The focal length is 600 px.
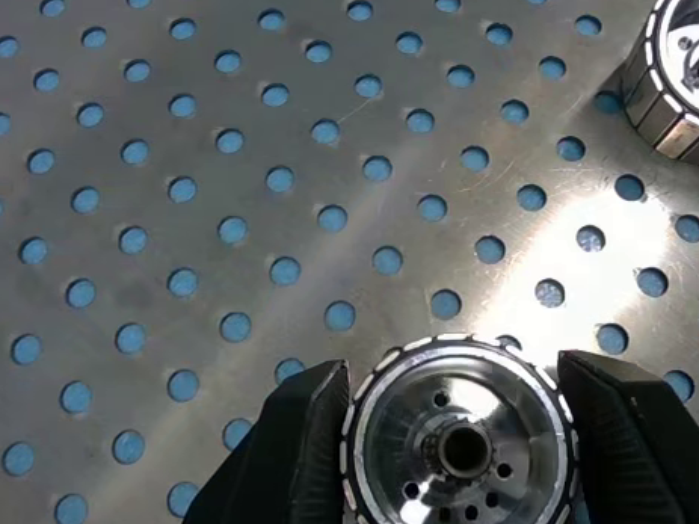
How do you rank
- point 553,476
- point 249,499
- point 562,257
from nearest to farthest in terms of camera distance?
point 249,499 < point 553,476 < point 562,257

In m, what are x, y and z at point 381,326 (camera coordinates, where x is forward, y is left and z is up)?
(0.130, -0.007, -0.014)

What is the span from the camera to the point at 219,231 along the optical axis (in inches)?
5.59

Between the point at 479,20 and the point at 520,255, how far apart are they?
0.065 m

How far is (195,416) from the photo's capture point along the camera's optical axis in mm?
128

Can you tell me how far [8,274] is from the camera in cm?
14.4

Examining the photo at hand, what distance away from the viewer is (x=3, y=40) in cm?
16.8

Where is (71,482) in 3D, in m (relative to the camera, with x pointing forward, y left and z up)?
(0.126, 0.058, -0.046)

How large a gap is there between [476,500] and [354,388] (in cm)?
4.0

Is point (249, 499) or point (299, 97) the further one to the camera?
point (299, 97)

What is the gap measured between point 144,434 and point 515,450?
7.8cm

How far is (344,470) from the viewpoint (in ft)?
0.301

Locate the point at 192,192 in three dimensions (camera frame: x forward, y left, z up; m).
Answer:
(0.146, 0.037, 0.016)

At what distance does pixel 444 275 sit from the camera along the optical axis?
0.132m

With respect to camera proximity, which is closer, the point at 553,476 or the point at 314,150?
the point at 553,476

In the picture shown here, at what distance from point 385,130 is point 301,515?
100mm

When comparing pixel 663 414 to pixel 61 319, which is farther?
pixel 61 319

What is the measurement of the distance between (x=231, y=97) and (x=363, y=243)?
0.173 ft

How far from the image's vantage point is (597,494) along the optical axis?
9.1 centimetres

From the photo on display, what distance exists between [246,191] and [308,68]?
0.120 ft

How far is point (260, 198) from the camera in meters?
0.144

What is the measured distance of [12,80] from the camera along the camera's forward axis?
16.4cm

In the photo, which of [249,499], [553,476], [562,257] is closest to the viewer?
[249,499]
